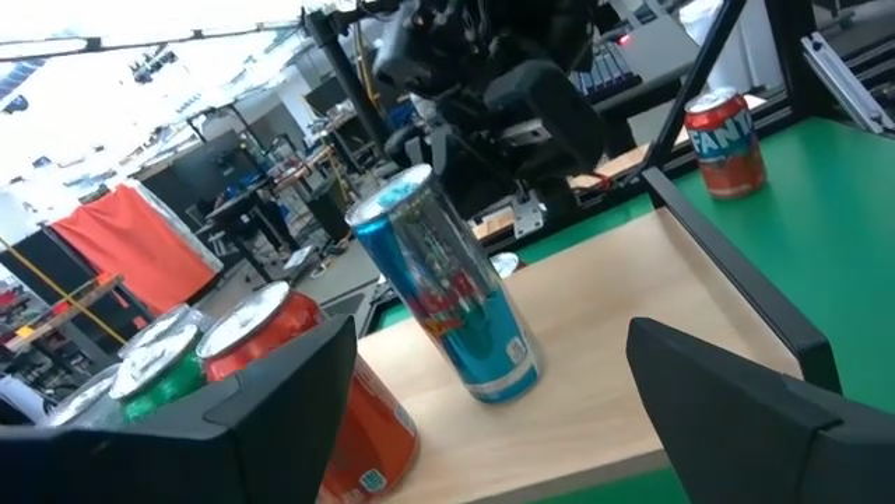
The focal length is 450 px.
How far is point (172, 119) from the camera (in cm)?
457.2
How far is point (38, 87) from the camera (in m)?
4.057
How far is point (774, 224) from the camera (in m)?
0.482
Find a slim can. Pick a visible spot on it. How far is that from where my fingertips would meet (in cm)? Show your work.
Where the fingertips would meet: pixel (493, 335), depth: about 11.0 cm
Slim can: pixel (448, 296), depth: about 22.9 cm
Ahead = object depth - fingertip depth = 22.9 - 11.0 = 11.9 cm
Right of the fingertips: about -1.2 cm
Down from the fingertips: about 0.1 cm
Total distance = sqrt(ahead^2 + right^2 + down^2) = sqrt(11.9^2 + (-1.2)^2 + 0.1^2) = 12.0 cm
